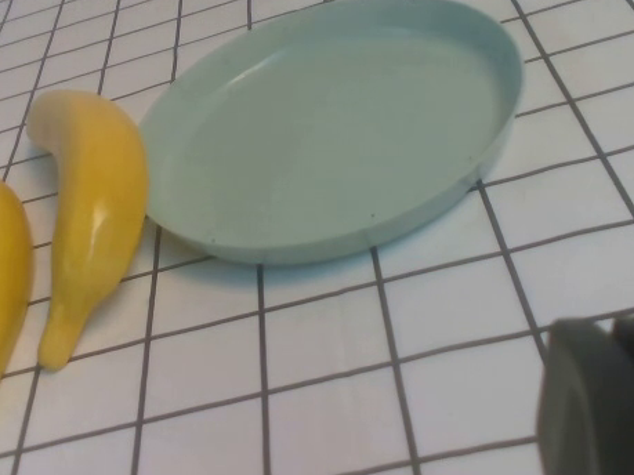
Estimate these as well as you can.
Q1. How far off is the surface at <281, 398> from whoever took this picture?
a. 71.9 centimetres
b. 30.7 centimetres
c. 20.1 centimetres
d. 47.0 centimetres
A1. b.

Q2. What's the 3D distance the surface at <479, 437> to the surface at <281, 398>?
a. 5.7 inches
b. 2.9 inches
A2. b.

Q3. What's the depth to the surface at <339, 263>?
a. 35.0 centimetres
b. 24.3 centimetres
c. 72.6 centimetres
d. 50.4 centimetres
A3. a.

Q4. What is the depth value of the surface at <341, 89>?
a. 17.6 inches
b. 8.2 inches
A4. a.

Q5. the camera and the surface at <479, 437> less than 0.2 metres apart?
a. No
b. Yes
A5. a.

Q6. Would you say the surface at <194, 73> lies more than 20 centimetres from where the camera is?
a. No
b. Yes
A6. b.

